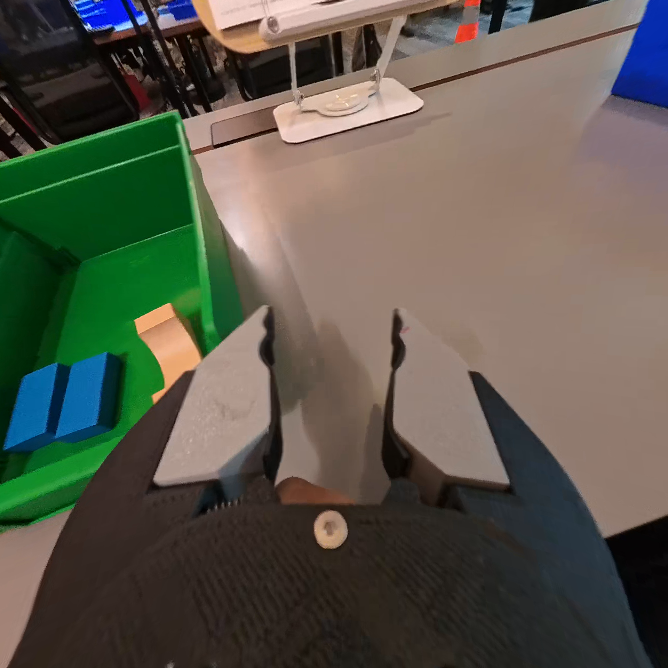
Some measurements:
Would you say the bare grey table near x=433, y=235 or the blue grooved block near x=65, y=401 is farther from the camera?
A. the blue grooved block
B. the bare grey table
B
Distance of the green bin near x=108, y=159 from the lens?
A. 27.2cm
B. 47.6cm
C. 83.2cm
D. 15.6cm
A
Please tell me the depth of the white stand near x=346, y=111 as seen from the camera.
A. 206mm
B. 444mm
B
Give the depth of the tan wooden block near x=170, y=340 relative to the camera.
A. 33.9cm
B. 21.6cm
B
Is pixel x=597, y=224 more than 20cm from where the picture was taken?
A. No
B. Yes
B
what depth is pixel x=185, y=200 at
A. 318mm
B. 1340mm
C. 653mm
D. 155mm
A
